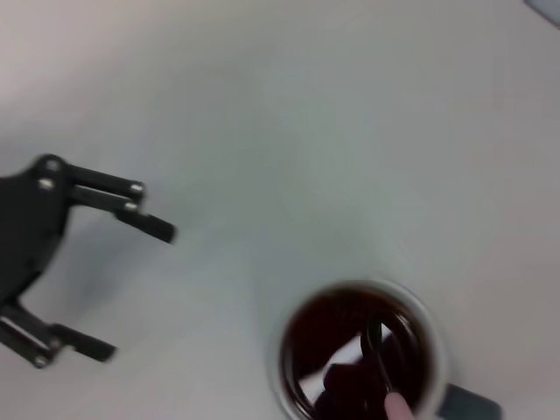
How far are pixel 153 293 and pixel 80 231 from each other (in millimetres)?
72

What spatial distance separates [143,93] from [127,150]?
1.86 inches

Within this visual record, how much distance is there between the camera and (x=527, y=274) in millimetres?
332

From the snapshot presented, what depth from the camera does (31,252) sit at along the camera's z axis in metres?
0.223

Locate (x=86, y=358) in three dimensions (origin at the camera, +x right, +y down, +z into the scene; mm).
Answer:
(-128, 94, 342)

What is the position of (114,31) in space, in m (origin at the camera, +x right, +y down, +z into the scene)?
(-0.136, -0.143, 0.424)

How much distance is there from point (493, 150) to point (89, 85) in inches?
11.81

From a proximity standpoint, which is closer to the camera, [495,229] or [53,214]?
[53,214]

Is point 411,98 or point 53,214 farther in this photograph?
point 411,98

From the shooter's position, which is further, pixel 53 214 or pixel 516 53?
pixel 516 53

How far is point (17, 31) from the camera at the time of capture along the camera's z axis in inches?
17.09

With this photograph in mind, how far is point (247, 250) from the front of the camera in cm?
35.6

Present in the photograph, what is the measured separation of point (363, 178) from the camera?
36.4 cm

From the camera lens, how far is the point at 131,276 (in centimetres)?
35.9

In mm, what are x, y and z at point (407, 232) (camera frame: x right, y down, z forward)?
(80, 14, 348)

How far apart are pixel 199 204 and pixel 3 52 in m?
0.215

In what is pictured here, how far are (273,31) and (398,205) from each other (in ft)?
0.551

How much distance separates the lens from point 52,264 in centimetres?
36.6

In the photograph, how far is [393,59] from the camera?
1.284ft

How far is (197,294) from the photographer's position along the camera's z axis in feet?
1.148

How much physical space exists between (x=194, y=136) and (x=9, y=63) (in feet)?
0.558
